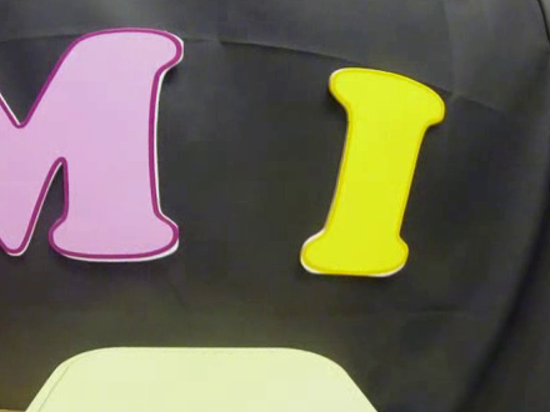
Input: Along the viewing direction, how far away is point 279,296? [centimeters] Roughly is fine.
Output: 51
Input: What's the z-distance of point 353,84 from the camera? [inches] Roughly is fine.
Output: 18
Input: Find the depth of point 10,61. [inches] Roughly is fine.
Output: 14
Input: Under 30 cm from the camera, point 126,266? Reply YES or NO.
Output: NO
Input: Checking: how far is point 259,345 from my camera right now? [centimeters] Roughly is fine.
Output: 52
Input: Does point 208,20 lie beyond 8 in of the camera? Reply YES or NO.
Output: YES
